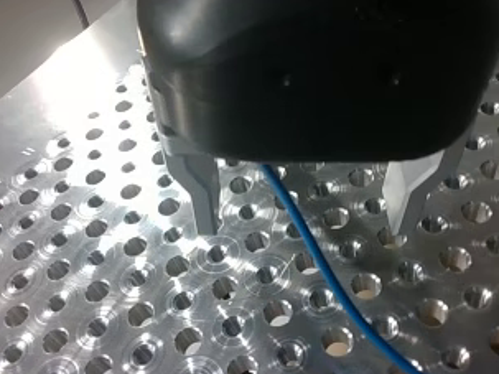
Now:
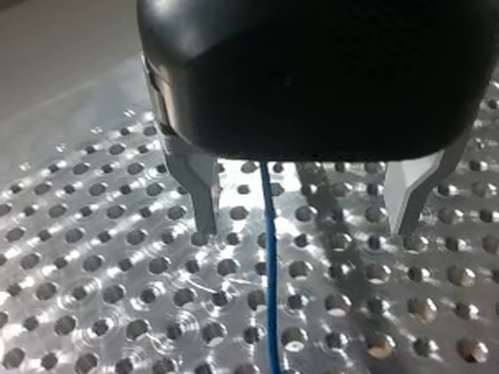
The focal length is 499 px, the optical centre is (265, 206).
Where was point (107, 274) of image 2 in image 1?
[80, 346]
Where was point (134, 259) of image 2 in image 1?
[106, 317]
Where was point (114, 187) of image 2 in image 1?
[44, 241]
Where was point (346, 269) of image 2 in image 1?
[358, 244]
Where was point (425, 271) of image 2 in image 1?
[439, 218]
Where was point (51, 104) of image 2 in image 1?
out of view
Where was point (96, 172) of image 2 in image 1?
[13, 231]
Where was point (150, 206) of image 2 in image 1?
[100, 249]
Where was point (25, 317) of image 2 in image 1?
out of view
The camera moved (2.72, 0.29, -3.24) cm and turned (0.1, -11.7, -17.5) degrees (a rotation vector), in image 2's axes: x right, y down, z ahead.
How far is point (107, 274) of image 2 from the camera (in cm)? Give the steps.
In image 1: (80, 346)
Lens distortion: small
Without the rotation = (80, 346) rotated by (-0.1, 11.7, 17.5) degrees = (157, 295)
Disparity in x = 157 − 107 = 50 px
Pixels from centre = 157 − 265 = -108 px
Depth = (focal length × move right − pixels from centre × move ahead) / disparity = (499 × 2.72 − (-108) × (-3.24)) / 50 = (1357.28 − 349.92) / 50 = 1007.36 / 50 = 20.1 cm
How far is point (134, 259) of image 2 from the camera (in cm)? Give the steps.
In image 1: (106, 317)
Lens distortion: small
Without the rotation = (106, 317) rotated by (-0.1, 11.7, 17.5) degrees = (187, 277)
Disparity in x = 187 − 134 = 53 px
Pixels from centre = 187 − 265 = -78 px
Depth = (focal length × move right − pixels from centre × move ahead) / disparity = (499 × 2.72 − (-78) × (-3.24)) / 53 = (1357.28 − 252.72) / 53 = 1104.56 / 53 = 20.8 cm
